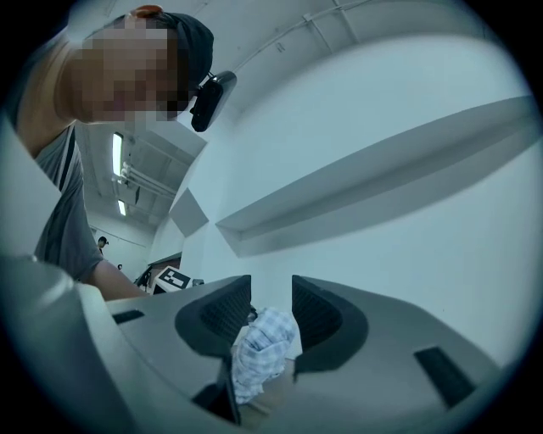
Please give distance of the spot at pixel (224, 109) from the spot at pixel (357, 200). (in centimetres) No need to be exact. 161 cm
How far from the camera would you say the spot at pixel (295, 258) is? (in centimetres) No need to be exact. 44 cm
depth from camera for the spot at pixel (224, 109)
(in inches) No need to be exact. 46 in
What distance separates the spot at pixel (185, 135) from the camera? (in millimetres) 745 mm
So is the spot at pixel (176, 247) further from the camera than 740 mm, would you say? Yep
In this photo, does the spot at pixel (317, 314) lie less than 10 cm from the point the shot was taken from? Yep
